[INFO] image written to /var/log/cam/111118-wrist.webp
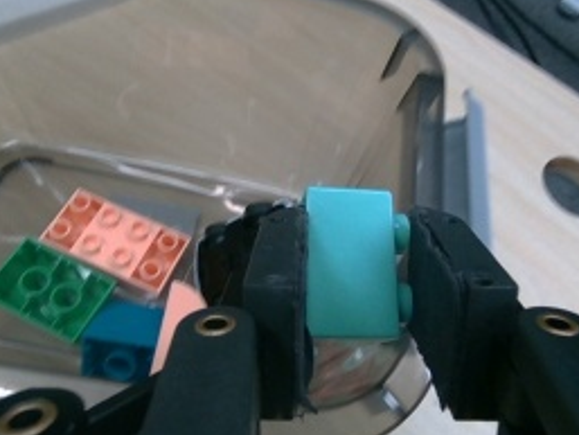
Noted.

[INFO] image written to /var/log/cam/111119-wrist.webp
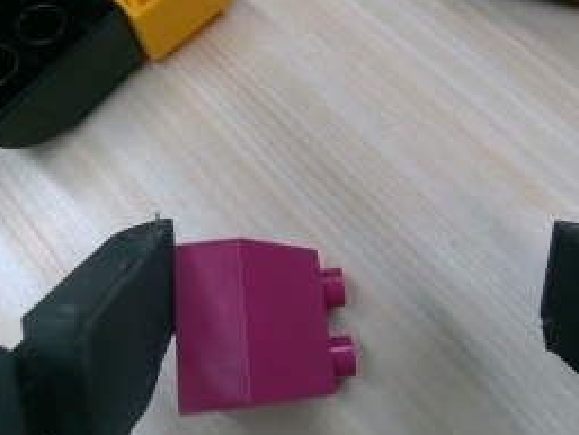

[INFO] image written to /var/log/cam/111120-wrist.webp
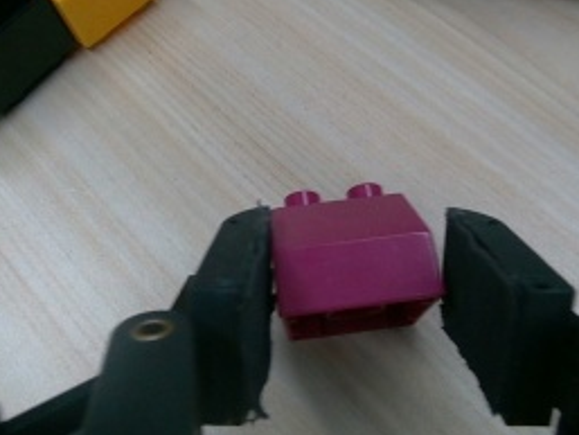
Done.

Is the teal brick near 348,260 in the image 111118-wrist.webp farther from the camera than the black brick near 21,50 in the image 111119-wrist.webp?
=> no
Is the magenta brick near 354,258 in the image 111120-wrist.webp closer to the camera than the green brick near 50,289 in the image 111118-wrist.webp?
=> yes
